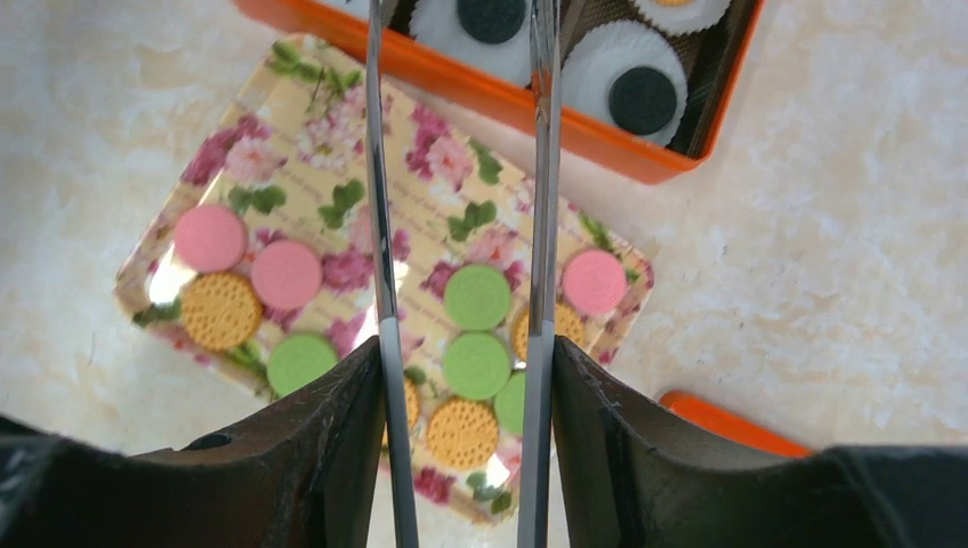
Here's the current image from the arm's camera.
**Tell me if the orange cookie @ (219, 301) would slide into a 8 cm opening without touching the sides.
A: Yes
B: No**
A

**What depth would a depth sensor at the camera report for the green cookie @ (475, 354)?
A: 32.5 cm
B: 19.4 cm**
A

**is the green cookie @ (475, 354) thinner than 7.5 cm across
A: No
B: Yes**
B

